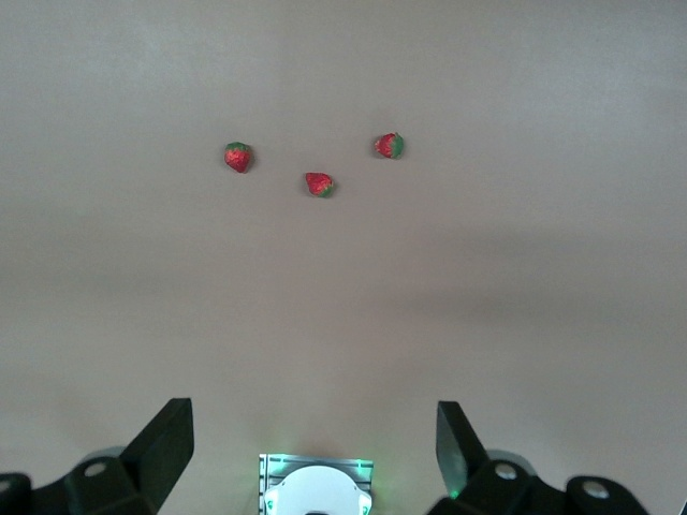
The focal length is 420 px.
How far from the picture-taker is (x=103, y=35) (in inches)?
20.02

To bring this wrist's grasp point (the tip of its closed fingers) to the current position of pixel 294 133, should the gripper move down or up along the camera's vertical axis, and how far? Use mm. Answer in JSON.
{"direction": "up", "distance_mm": 225}

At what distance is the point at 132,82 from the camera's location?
52.5 cm

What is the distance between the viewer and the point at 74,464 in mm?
708

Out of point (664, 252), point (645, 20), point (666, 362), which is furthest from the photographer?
point (666, 362)

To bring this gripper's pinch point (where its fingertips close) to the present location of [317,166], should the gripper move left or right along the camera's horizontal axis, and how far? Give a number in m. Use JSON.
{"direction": "left", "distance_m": 0.028}

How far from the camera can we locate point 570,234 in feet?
1.923

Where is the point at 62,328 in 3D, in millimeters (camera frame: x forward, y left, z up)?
(630, 434, -107)

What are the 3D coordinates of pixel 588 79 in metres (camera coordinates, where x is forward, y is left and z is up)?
(0.525, -0.309, 0.229)

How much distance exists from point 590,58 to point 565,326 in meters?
0.374

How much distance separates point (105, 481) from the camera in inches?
3.96

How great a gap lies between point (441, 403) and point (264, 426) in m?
0.612

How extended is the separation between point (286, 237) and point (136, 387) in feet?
1.161

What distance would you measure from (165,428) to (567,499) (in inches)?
4.44

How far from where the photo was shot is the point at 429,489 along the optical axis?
727mm

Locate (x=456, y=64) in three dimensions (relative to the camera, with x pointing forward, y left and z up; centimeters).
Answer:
(52.0, -13.9, 24.5)

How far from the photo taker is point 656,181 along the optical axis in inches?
22.19

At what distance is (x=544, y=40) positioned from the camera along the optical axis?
510 millimetres

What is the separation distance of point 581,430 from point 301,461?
0.475 meters

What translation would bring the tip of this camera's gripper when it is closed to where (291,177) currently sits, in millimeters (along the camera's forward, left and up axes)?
(400, 63, 170)

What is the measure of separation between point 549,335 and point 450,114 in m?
0.365

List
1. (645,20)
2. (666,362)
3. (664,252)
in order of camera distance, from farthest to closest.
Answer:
1. (666,362)
2. (664,252)
3. (645,20)

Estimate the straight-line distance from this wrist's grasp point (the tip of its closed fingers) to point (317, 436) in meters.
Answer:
0.580

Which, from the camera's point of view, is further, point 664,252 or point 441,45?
point 664,252

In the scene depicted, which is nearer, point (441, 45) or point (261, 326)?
point (441, 45)

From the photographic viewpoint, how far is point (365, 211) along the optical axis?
0.577 meters

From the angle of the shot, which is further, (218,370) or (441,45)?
(218,370)
